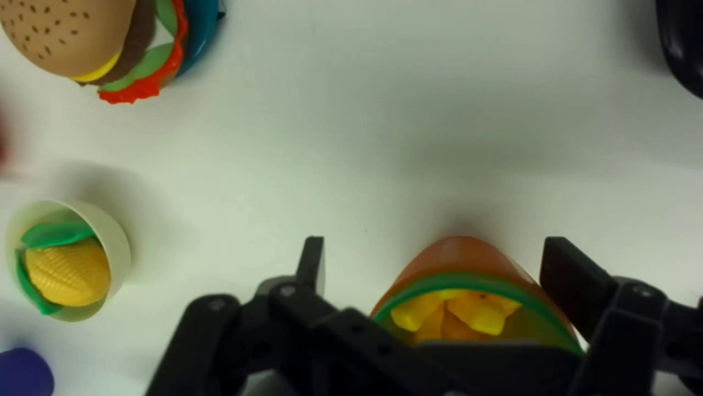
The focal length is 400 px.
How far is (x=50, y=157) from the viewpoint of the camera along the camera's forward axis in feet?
0.91

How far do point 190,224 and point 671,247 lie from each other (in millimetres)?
266

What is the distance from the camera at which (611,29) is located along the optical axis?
180mm

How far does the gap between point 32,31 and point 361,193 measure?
0.17 meters

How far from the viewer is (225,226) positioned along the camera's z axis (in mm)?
254

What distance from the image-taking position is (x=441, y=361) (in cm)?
8.9

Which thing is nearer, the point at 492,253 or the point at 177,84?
the point at 492,253

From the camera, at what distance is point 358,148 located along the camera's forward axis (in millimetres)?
221

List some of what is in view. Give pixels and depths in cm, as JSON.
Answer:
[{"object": "blue saucer", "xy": [201, 27], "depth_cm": 21.9}, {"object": "toy burger", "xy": [66, 33], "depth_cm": 17.2}]

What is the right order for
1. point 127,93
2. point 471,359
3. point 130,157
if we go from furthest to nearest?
point 130,157 > point 127,93 > point 471,359

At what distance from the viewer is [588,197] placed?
197 mm

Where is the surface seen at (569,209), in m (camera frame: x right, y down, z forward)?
(0.108, 0.005, 0.200)

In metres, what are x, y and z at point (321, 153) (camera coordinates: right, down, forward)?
(-0.018, -0.026, 0.227)

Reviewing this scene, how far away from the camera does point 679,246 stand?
0.627 feet

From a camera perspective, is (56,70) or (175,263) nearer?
(56,70)

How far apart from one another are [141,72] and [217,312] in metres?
0.15

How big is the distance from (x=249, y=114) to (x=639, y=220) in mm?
210

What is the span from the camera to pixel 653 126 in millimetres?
183
